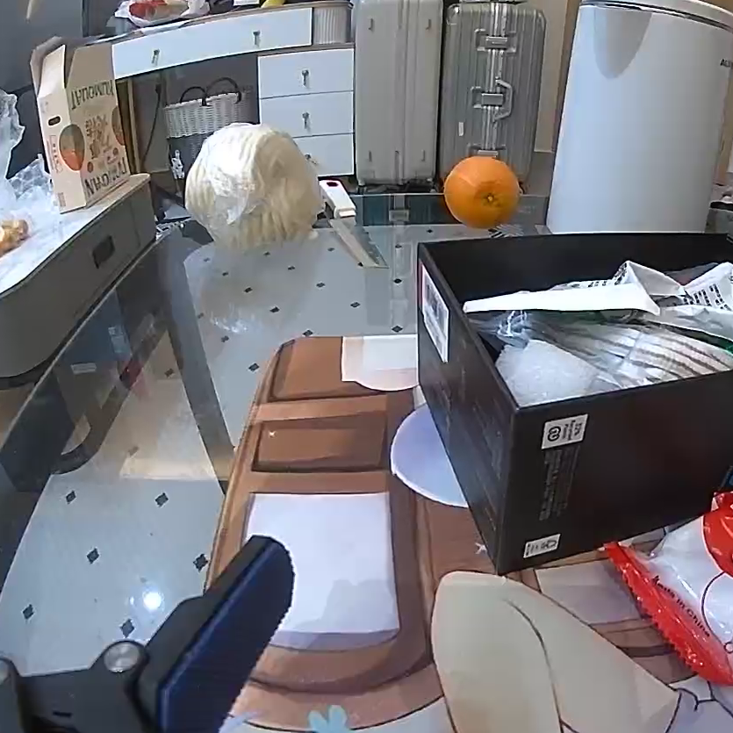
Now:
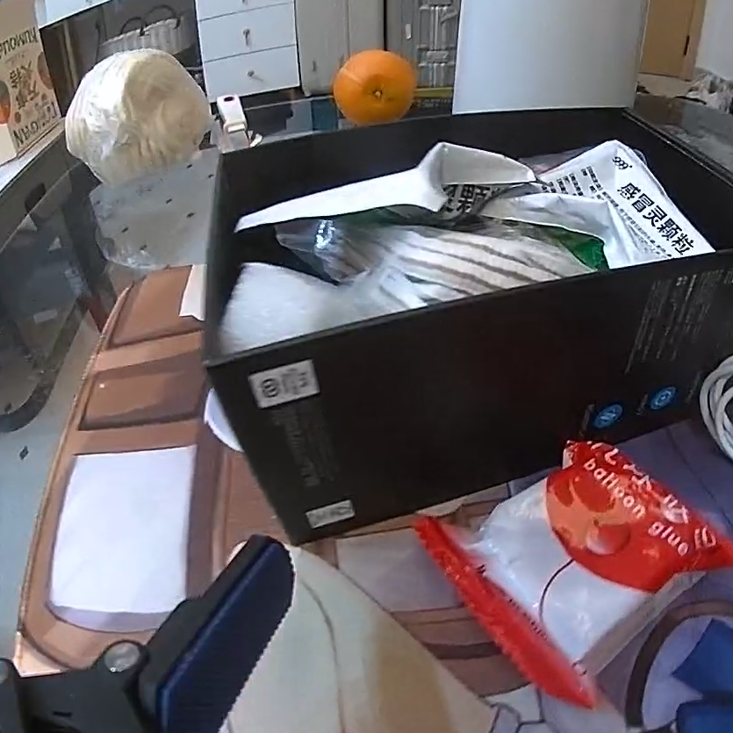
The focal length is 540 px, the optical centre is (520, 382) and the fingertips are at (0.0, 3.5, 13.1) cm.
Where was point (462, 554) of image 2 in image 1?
[653, 572]
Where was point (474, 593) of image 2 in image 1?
[665, 600]
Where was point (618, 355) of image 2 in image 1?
out of view
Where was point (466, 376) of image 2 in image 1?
[668, 436]
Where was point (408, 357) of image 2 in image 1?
[641, 419]
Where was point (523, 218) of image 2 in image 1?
[677, 324]
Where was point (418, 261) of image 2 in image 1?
[646, 351]
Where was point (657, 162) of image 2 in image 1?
out of view
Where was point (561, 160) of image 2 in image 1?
[690, 277]
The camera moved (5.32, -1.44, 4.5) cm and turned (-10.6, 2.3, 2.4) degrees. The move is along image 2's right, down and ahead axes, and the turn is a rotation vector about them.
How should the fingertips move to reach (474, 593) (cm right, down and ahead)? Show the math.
In image 1: (665, 600)
Lens distortion: too large to triangulate
Depth ~ 12.3 cm
Right of the camera ~ -1.1 cm
Down from the camera ~ 5.1 cm
Offset = (right, down, depth) - fingertips = (-1.1, 5.1, 12.3) - (0.0, 3.5, 13.1) = (-1.1, 1.6, -0.8) cm
Is that point where the fingertips would close? maybe
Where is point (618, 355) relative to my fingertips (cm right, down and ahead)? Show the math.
In image 1: out of view, so can't triangulate
Depth ~ 14.3 cm
Right of the camera = (x - centre x) * depth / focal length = (618 - 520) * 14.3 / 540 = 2.6 cm
Down from the camera = (y - centre y) * depth / focal length = (355 - 382) * 14.3 / 540 = -0.7 cm
Offset = (right, down, depth) - fingertips = (2.6, -0.7, 14.3) - (0.0, 3.5, 13.1) = (2.6, -4.2, 1.2) cm
Is that point where the fingertips would close? no
